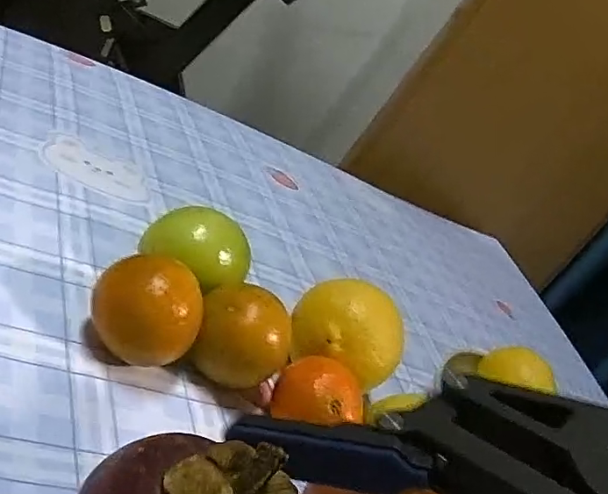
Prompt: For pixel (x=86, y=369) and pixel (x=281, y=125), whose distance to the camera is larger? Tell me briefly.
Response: I think pixel (x=281, y=125).

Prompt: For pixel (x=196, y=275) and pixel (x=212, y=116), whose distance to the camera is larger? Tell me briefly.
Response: I think pixel (x=212, y=116).

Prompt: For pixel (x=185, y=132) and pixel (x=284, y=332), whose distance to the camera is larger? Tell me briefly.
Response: I think pixel (x=185, y=132).

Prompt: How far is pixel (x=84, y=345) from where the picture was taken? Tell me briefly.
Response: Somewhere near 0.235m.

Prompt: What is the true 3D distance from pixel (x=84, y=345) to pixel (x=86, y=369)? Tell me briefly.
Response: Around 0.012m.

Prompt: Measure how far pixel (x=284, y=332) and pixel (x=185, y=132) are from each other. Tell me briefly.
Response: Looks like 0.253m.

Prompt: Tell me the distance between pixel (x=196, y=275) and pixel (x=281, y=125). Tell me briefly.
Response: My estimate is 1.120m.

